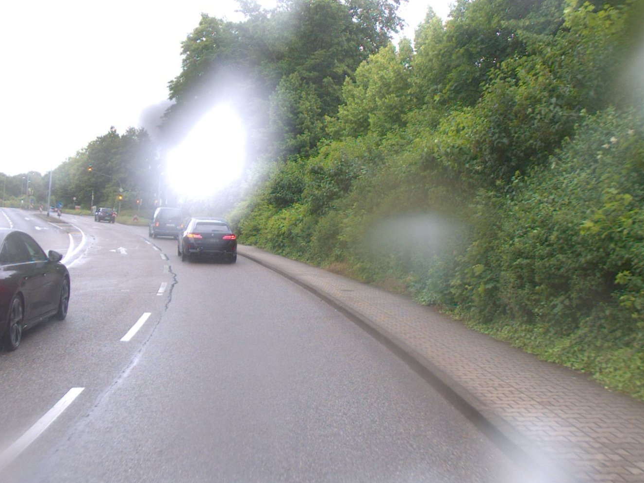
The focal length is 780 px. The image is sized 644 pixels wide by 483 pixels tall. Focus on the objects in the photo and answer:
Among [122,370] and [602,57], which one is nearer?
[122,370]

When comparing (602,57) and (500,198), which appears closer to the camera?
(602,57)

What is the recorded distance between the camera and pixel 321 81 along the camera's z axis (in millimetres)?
52990

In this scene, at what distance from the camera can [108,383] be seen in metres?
7.68

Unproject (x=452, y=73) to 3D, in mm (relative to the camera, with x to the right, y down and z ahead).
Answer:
(3954, -4851, 23768)

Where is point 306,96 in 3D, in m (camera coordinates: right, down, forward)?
(-0.99, -8.89, 50.21)

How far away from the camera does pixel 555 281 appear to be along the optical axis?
9.69 metres

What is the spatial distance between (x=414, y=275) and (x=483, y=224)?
17.0 feet

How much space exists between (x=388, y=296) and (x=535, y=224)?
623 cm

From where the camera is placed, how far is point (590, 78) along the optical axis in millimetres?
10387

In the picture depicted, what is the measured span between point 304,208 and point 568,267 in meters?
19.9

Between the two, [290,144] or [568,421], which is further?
[290,144]

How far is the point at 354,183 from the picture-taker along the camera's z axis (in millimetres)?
23998

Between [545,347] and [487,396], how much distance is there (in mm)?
3030

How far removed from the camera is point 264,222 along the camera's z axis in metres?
36.8

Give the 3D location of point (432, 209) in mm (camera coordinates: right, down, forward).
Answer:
(2317, -646, 16538)

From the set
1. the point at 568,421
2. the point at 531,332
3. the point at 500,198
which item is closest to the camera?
the point at 568,421

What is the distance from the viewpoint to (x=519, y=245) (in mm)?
10228

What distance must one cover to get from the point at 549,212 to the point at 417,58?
25468mm

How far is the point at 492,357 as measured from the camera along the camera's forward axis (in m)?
9.03

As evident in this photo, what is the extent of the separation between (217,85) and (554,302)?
1973 inches

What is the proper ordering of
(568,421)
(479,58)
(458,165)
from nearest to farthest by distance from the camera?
(568,421)
(458,165)
(479,58)

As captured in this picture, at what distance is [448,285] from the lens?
45.0 feet
